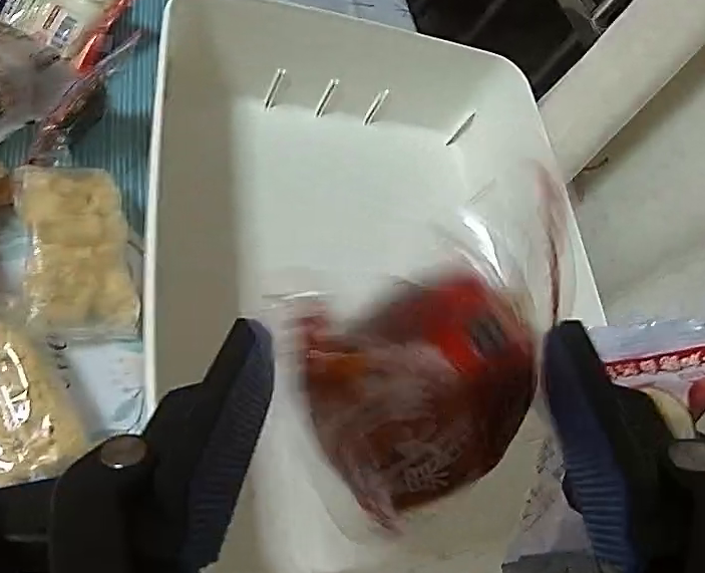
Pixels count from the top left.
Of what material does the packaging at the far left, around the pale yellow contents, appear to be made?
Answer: Clear plastic
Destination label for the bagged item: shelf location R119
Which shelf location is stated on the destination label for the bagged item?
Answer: Shelf location R119
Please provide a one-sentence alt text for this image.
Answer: A gripper holds a clear bag with dark red contents over a container, with other packaged goods nearby.
Compute the depth of the white bin at (207, 142) in camera coordinates. No need to be exact.
Answer: about 37 centimeters
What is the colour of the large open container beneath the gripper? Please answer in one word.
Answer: White
